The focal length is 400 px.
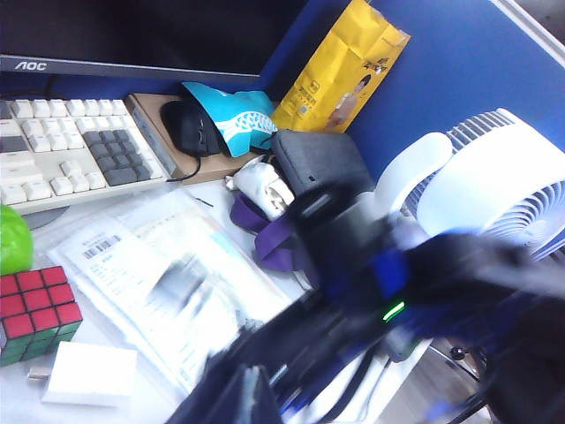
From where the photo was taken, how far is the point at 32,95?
48.4cm

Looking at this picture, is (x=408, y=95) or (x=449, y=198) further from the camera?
(x=408, y=95)

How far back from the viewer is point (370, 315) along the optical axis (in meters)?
0.257

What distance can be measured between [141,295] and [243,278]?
0.466 ft

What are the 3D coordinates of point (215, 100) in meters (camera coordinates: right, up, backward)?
(-0.128, 0.194, -0.690)

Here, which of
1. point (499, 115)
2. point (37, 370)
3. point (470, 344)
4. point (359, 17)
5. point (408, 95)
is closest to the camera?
point (470, 344)

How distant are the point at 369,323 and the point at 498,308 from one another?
0.076m

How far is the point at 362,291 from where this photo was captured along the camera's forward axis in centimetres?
24.9

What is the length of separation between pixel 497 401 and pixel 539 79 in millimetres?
1194

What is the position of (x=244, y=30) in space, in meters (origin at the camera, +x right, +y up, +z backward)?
(-0.054, 0.216, -0.475)

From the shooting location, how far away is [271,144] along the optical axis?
2.195 ft

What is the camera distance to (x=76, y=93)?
54.9 cm

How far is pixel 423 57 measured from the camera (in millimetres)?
779

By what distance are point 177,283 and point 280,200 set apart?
36.9cm

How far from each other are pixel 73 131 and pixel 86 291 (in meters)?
0.199

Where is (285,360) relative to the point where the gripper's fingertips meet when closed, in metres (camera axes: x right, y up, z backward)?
(0.006, -0.055, -0.158)

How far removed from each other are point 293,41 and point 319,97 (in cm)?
13.3

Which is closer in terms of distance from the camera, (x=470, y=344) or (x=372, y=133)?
(x=470, y=344)

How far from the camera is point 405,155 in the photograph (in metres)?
0.554

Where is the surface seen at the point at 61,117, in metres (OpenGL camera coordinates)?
(-0.274, 0.114, -0.483)

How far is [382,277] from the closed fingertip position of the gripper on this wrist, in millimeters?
167

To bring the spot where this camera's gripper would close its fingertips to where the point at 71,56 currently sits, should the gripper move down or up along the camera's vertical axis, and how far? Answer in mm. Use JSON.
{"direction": "up", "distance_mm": 176}

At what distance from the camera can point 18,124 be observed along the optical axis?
0.450 meters

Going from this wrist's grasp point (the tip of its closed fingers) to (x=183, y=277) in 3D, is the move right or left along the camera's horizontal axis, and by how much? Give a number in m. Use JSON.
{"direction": "left", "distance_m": 0.058}

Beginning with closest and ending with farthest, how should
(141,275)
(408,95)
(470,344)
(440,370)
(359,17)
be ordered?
(470,344) → (141,275) → (359,17) → (408,95) → (440,370)

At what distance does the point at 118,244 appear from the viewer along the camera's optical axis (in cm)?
47.4

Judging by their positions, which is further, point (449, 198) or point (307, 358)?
point (449, 198)
